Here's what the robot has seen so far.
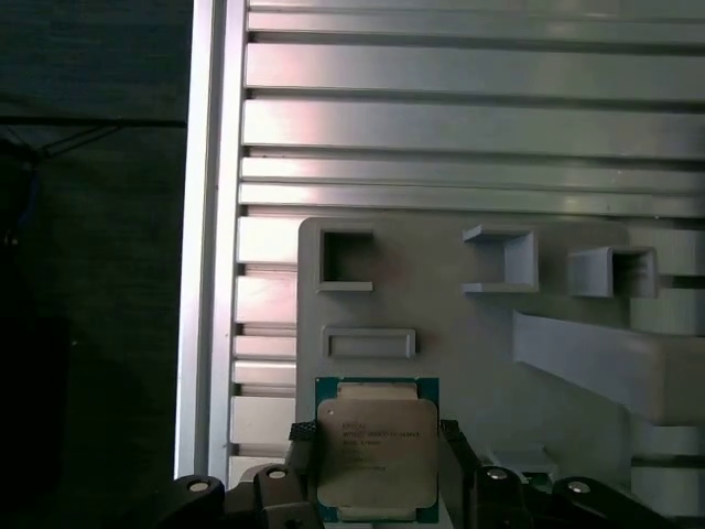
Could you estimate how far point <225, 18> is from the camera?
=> 0.304 metres.
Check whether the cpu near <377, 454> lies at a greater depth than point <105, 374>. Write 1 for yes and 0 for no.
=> 0
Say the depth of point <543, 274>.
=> 0.286 metres.
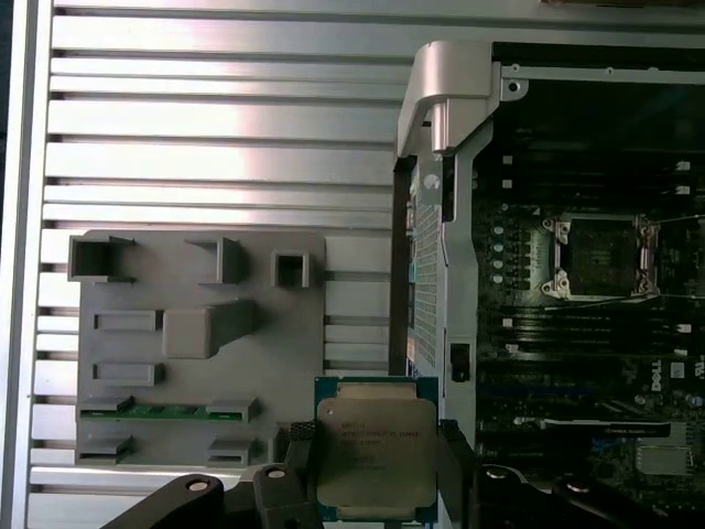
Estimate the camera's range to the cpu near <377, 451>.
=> 0.153 metres.
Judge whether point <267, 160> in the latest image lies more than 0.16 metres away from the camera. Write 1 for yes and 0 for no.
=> 1
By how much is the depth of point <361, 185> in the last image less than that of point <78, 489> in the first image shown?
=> 0.714 metres.
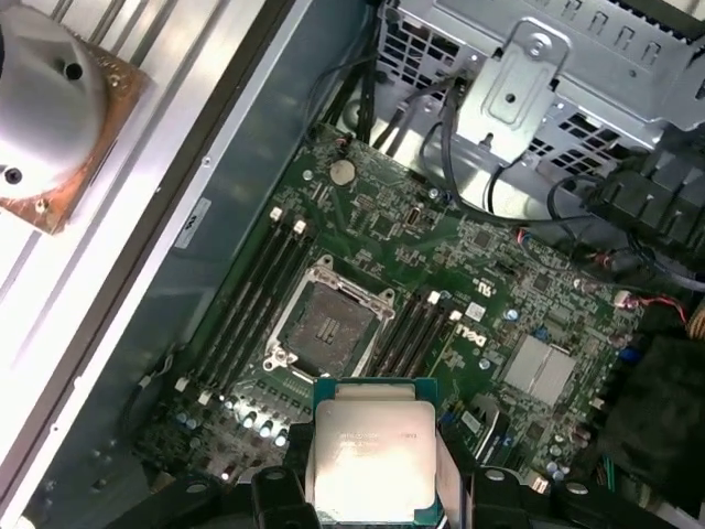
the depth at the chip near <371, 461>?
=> 0.152 metres.
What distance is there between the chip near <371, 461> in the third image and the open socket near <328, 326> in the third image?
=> 0.193 metres.
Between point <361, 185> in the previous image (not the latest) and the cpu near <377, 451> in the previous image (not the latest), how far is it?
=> 0.282 metres.
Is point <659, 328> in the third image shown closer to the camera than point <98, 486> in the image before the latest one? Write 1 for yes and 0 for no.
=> 1
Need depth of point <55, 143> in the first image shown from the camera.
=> 1.046 metres.
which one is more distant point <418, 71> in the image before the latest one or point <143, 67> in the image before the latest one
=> Point <143, 67> in the image before the latest one.
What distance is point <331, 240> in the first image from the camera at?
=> 0.274 metres.
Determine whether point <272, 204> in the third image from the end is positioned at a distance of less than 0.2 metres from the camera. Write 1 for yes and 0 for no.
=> 0
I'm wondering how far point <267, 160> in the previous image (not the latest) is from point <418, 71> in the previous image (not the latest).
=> 0.196 metres.
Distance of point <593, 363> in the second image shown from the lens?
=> 0.370 metres.
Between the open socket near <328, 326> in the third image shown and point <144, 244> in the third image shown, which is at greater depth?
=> The open socket near <328, 326> in the third image shown.
